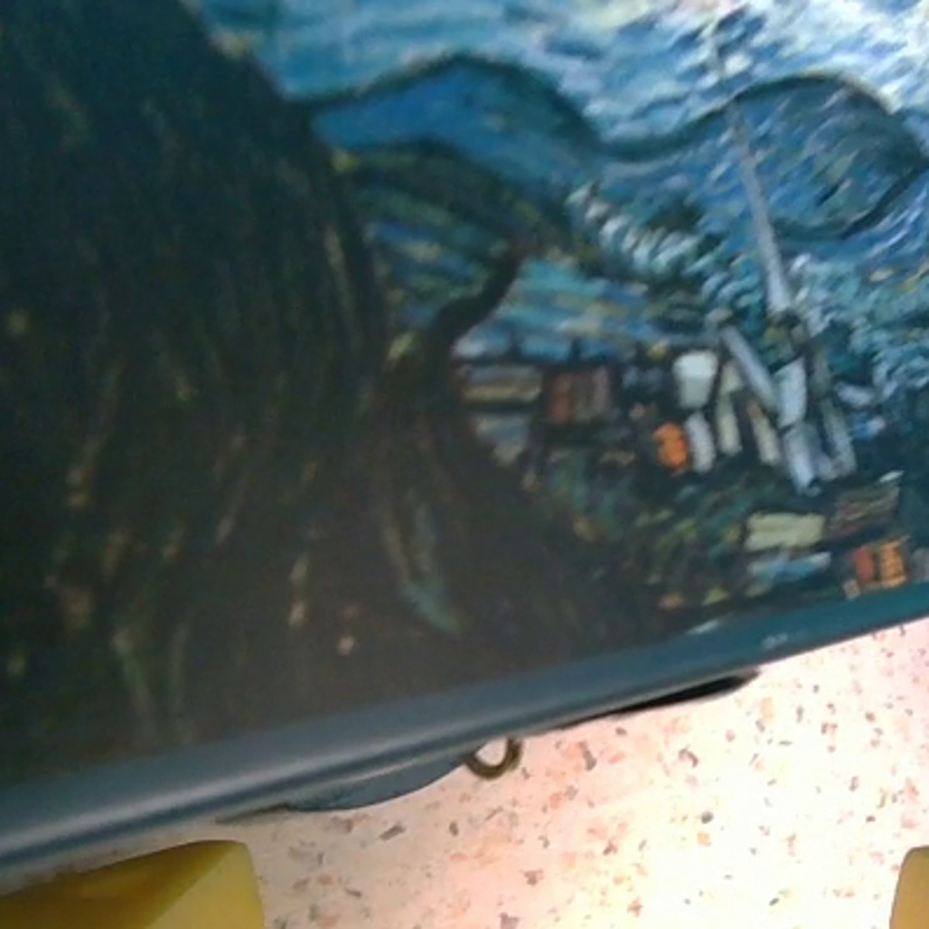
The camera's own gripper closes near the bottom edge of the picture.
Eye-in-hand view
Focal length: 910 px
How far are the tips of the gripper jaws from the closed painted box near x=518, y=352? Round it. roughly 6 cm
